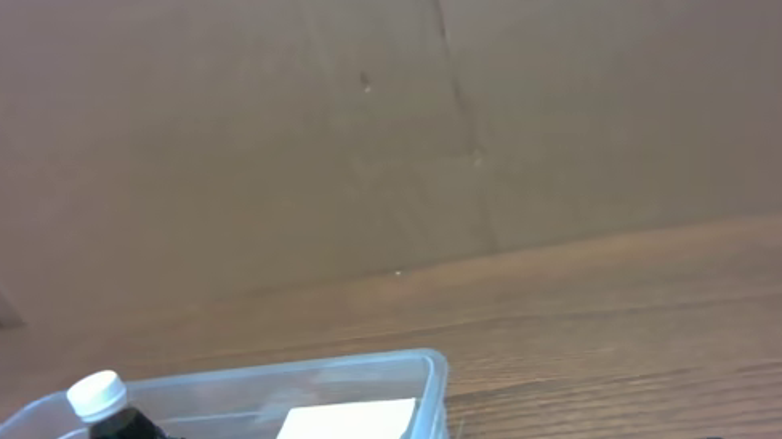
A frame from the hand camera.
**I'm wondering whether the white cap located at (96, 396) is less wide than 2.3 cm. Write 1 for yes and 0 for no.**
0

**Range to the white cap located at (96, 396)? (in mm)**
331 mm

